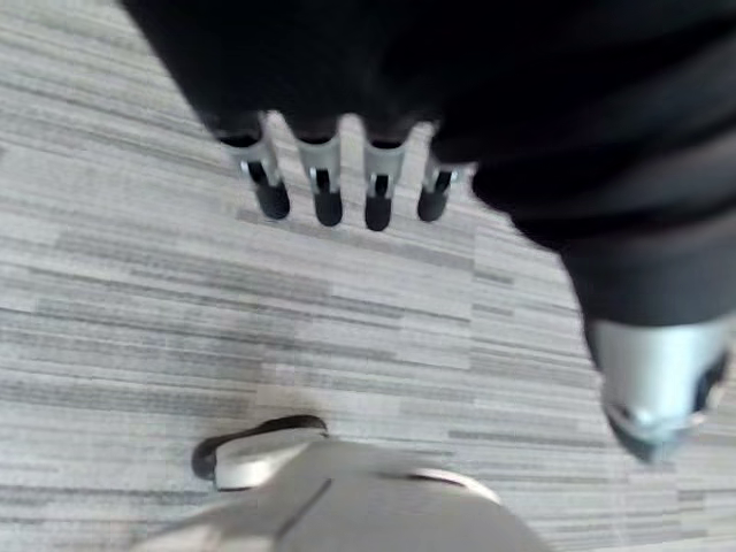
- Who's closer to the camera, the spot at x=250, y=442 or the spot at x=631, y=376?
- the spot at x=631, y=376
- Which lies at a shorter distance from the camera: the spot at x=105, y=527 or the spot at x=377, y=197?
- Looks like the spot at x=377, y=197.
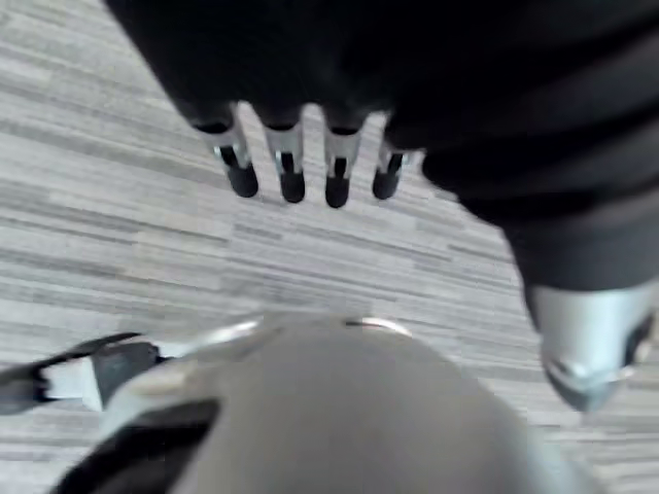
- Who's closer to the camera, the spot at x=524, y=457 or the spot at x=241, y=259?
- the spot at x=524, y=457
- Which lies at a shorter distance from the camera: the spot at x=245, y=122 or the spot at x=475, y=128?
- Looks like the spot at x=475, y=128.
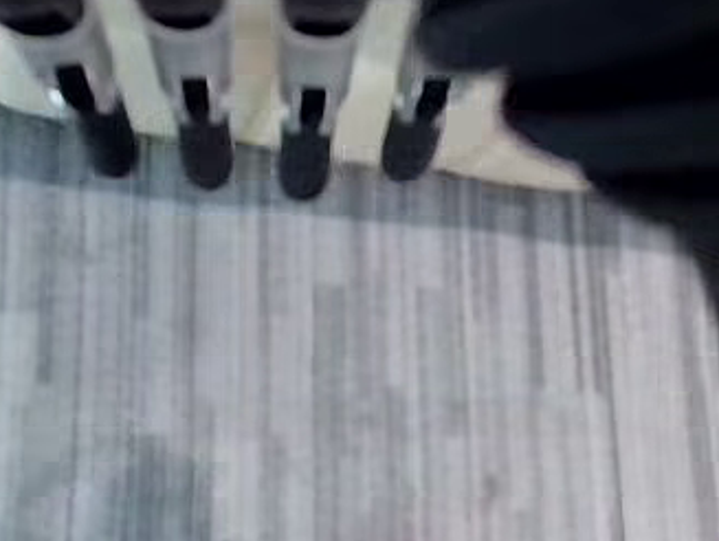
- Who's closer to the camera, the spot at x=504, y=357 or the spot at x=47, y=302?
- the spot at x=47, y=302
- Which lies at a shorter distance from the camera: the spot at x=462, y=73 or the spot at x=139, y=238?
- Looks like the spot at x=462, y=73.
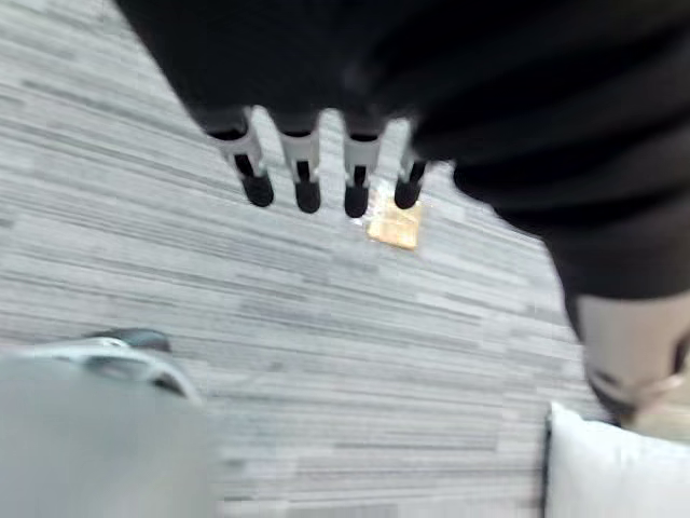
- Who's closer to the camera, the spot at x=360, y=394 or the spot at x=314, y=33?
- the spot at x=314, y=33
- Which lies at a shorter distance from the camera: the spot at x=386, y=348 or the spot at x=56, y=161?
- Looks like the spot at x=56, y=161.
